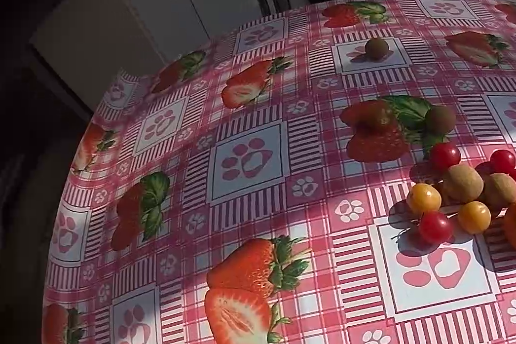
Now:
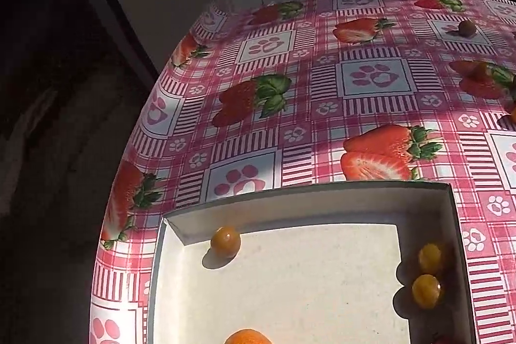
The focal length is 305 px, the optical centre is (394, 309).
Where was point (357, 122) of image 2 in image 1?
[220, 242]
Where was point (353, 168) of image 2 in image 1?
[215, 312]
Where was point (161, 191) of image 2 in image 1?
[83, 327]
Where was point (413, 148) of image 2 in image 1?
[274, 273]
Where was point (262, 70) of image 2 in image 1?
[151, 165]
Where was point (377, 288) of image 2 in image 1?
out of view
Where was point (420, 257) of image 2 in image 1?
out of view
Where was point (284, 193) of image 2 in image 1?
out of view
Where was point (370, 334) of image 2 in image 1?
out of view
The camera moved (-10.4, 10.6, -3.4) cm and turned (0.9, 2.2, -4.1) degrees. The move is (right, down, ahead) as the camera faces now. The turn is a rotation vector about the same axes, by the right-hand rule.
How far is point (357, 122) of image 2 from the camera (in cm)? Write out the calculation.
Same point in image 1: (220, 242)
Lens distortion: too large to triangulate
Estimated depth ~ 23.1 cm
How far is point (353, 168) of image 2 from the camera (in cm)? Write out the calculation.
Same point in image 1: (215, 312)
Lens distortion: too large to triangulate
Estimated depth ~ 22.1 cm
